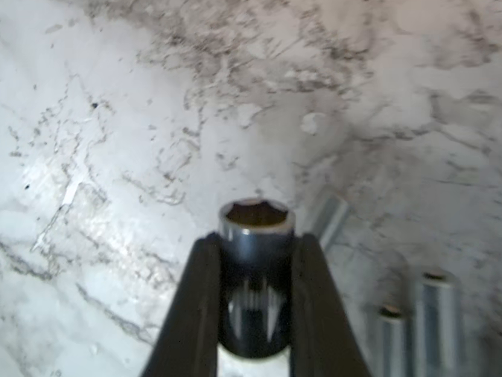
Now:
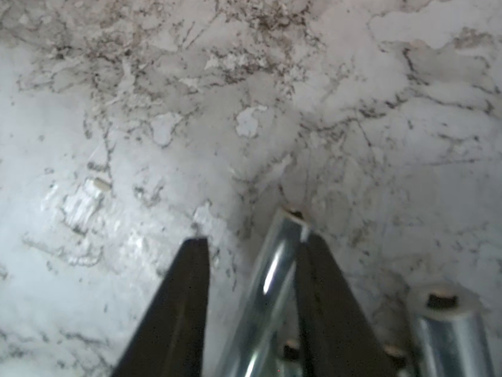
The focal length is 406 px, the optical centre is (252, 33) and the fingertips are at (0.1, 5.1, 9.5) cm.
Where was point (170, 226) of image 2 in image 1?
[239, 188]
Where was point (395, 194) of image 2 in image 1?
[409, 198]
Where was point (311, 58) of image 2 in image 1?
[364, 87]
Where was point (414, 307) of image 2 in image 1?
[413, 277]
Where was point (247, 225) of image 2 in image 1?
[298, 198]
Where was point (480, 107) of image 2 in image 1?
[480, 148]
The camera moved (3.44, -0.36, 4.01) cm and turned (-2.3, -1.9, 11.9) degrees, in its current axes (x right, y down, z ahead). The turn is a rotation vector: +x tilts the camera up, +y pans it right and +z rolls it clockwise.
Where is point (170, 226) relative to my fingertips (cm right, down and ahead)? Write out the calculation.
Same point in image 1: (239, 188)
Lens distortion: small
Corrected for the turn = (239, 188) rotated by (2.3, 1.9, -11.9) degrees = (283, 168)
Parallax in x = 283 - 170 = 113 px
Pixels from centre = 283 - 252 = 31 px
Depth = (focal length * move right - pixels from centre * move ahead) / parallax = (406 * 3.44 - 31 * 4.01) / 113 = (1396.64 - 124.31) / 113 = 1272.33 / 113 = 11.3 cm
Right of the camera: about -2.3 cm
Down from the camera: about 5.0 cm
Offset = (right, down, depth) - fingertips = (-2.3, 5.0, 11.3) - (0.1, 5.1, 9.5) = (-2.4, -0.1, 1.8) cm
If I closed now, would that point be between the fingertips? no
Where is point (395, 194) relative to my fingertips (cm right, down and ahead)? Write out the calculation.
Same point in image 1: (409, 198)
Lens distortion: small
Corrected for the turn = (409, 198) rotated by (2.3, 1.9, -11.9) degrees = (452, 145)
Parallax in x = 452 - 395 = 57 px
Pixels from centre = 452 - 252 = 200 px
Depth = (focal length * move right - pixels from centre * move ahead) / parallax = (406 * 3.44 - 200 * 4.01) / 57 = (1396.64 - 802) / 57 = 594.64 / 57 = 10.4 cm
Right of the camera: about 3.7 cm
Down from the camera: about 3.9 cm
Offset = (right, down, depth) - fingertips = (3.7, 3.9, 10.4) - (0.1, 5.1, 9.5) = (3.6, -1.2, 0.9) cm
If I closed now, would that point be between the fingertips? maybe
